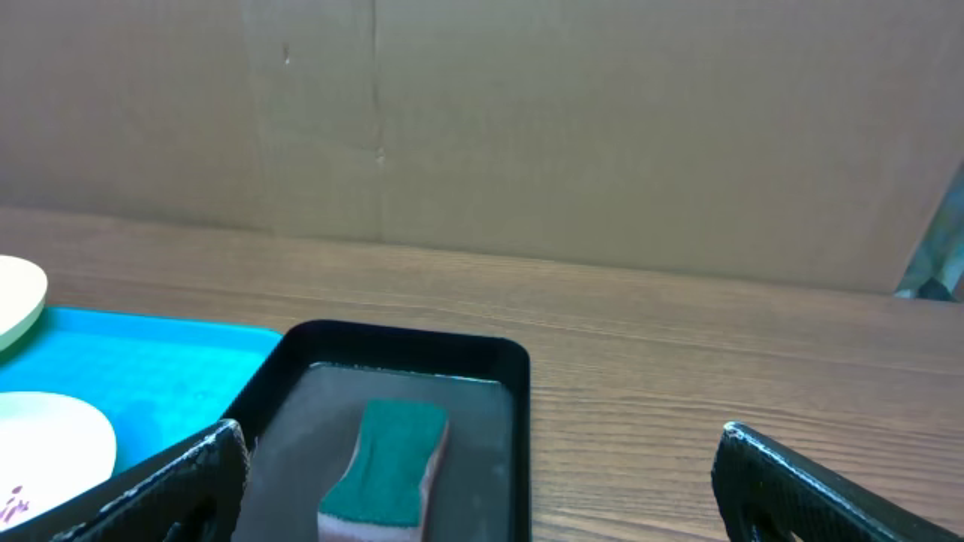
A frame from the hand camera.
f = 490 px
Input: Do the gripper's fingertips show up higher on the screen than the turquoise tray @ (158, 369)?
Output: No.
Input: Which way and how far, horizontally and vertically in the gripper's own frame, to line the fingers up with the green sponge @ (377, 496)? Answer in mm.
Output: 54 mm to the left and 146 mm down.
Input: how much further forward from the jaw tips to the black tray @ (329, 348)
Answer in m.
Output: 0.259 m.
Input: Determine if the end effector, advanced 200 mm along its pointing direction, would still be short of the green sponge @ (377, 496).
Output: No.
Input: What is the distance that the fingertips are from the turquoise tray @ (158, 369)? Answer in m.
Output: 0.383 m.
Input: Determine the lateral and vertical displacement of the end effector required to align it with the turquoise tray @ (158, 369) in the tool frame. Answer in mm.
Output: 252 mm to the left and 159 mm down.
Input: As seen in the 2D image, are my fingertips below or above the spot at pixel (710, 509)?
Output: Above.
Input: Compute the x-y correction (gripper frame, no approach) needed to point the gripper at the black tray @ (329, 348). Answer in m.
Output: 0.122 m to the left and 0.151 m down.
